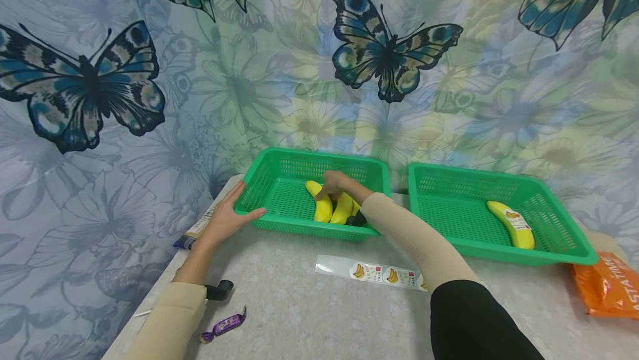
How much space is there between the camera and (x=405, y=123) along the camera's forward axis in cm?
55.0

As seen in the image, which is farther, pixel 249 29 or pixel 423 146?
pixel 423 146

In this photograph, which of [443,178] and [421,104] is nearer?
[421,104]

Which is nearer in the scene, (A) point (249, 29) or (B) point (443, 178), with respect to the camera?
(A) point (249, 29)

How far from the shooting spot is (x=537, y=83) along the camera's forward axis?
441 mm

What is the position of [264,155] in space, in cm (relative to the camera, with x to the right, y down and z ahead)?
(-14.4, -7.3, 64.3)

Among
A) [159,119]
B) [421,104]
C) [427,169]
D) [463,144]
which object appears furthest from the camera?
[427,169]

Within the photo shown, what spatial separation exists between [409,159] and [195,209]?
550 mm

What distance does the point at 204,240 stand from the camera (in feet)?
1.437

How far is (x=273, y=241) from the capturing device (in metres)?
0.570

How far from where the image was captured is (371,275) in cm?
51.1

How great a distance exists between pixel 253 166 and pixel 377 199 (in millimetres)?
328

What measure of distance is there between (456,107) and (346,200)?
34.5cm

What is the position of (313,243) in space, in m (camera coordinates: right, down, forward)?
(-0.013, 0.165, 0.567)

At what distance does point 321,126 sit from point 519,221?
1.788 ft

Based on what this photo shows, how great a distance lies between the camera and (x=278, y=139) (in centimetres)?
65.9

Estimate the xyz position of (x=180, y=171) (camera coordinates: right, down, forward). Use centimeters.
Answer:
(-28.4, -2.0, 50.3)

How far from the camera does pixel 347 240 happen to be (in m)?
0.567

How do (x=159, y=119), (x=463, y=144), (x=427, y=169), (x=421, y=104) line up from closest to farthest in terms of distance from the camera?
(x=159, y=119) → (x=421, y=104) → (x=463, y=144) → (x=427, y=169)

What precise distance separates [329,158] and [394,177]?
19.0cm

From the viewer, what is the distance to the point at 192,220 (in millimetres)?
582

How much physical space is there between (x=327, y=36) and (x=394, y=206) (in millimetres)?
369

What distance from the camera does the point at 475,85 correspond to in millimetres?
469
